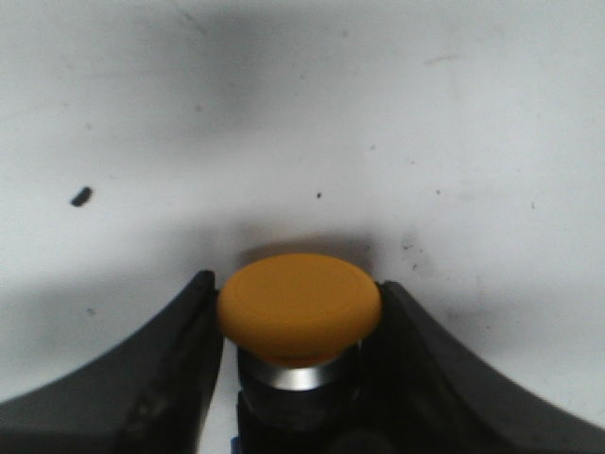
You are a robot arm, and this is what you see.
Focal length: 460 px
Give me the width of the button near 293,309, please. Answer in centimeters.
3.7 centimeters
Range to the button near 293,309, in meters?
0.101 meters
